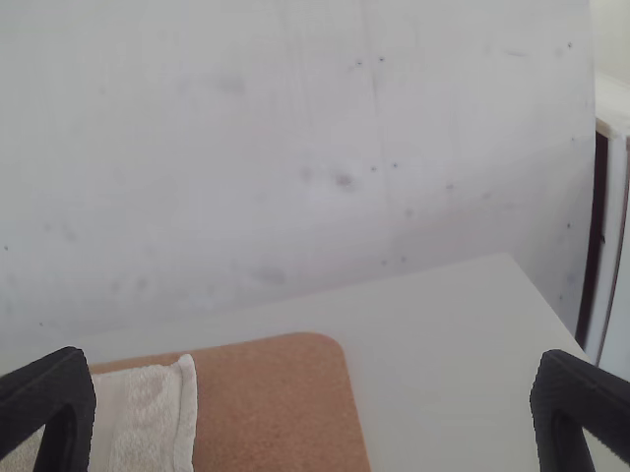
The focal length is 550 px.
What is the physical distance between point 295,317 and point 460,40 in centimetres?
30.4

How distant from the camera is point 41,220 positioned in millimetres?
505

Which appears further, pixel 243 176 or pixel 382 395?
pixel 243 176

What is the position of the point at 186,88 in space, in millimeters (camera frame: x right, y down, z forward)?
(-124, -145, 462)

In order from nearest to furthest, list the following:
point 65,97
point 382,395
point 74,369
point 74,369 → point 382,395 → point 65,97

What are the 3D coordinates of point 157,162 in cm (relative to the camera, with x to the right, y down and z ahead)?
(-15.8, -8.2, 49.7)

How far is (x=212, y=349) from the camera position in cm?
42.7

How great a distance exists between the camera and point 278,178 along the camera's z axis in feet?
1.737

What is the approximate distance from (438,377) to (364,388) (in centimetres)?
5.3

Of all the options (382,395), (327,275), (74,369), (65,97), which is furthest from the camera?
(327,275)

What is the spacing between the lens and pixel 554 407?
8.9 cm

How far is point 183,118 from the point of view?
0.477 m

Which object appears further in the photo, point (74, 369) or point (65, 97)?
point (65, 97)

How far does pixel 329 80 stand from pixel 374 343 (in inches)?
9.51

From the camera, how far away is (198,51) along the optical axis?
0.445 m

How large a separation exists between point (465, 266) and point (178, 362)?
0.262 meters

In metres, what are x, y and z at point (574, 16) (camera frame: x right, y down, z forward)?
(0.272, -0.251, 0.472)

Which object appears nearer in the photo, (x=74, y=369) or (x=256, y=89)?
(x=74, y=369)

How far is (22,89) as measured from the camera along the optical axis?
42.5 centimetres

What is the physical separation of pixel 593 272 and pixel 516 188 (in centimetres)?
22.1

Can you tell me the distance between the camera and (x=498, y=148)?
0.551 meters

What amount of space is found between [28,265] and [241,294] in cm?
25.5

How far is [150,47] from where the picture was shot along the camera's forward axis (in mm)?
434
